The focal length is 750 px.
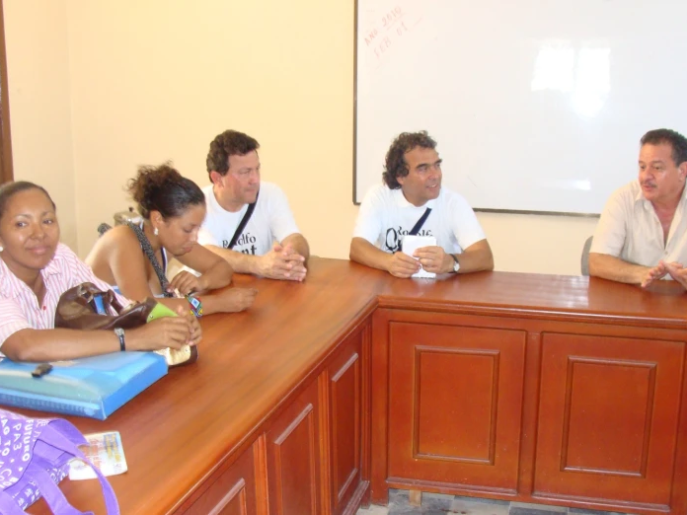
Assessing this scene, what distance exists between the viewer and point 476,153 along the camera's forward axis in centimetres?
411

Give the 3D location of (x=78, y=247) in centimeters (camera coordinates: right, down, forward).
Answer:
(-172, -7, 484)

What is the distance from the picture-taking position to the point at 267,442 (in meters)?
1.74

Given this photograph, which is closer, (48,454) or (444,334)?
(48,454)

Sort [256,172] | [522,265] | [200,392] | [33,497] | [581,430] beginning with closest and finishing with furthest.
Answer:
[33,497]
[200,392]
[581,430]
[256,172]
[522,265]

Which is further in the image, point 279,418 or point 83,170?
point 83,170

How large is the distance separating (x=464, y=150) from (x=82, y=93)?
2.41m

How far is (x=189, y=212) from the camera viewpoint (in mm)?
2397

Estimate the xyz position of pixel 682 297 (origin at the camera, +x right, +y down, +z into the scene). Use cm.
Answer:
(119, 14, 260)

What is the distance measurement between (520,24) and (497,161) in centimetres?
73

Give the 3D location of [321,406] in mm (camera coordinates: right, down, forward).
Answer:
(-63, 426, 2122)

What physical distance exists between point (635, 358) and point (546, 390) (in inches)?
12.1

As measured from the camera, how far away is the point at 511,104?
4016mm

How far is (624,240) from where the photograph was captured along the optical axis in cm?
303

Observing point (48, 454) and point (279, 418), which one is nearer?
point (48, 454)

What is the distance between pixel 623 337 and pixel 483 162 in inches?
73.0

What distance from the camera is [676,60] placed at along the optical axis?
3.78 m

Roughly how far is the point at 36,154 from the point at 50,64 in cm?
56

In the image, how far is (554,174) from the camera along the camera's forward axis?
4029mm

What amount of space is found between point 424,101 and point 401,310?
188 cm

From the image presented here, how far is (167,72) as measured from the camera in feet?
14.8

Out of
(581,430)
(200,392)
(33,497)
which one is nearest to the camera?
(33,497)

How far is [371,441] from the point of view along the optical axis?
2.68 m
